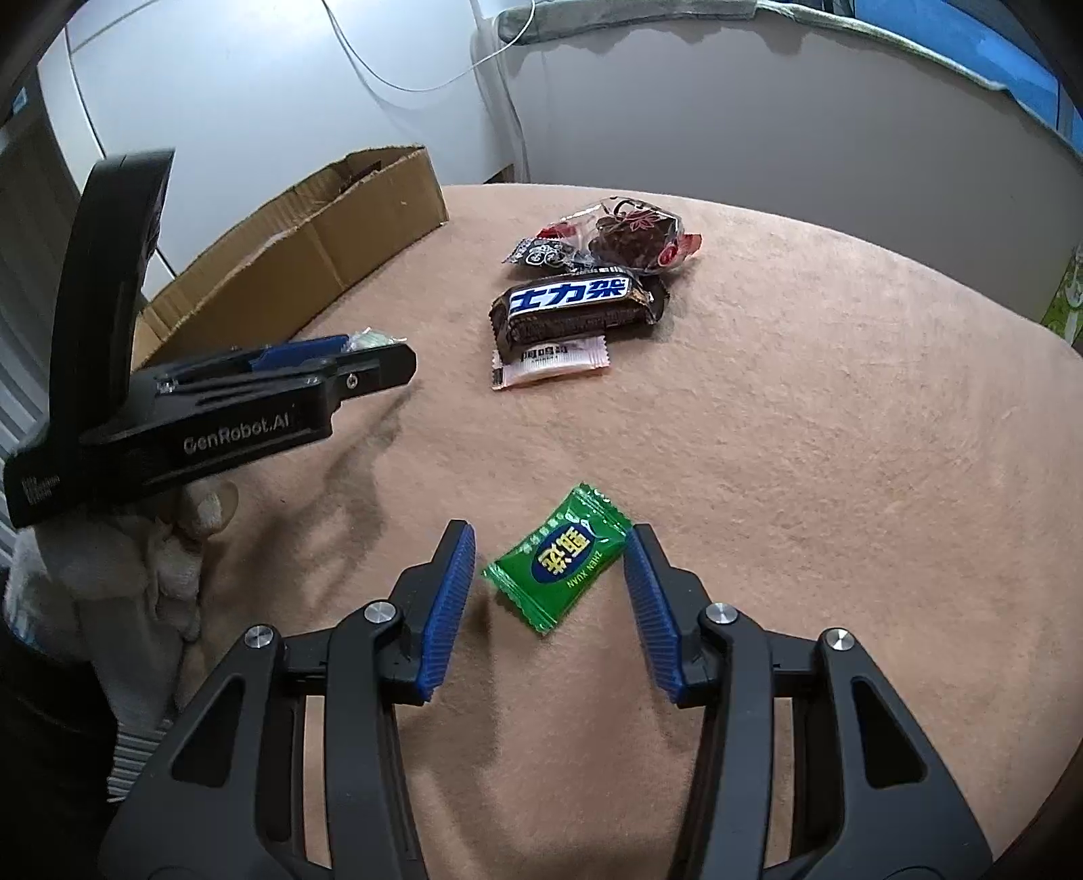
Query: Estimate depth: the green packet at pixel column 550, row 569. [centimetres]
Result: about 12.6 cm
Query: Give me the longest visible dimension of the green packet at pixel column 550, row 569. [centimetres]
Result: about 4.5 cm
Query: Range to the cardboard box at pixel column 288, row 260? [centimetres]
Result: about 21.4 cm
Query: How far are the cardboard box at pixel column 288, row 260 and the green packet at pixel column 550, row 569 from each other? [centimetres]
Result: about 24.0 cm
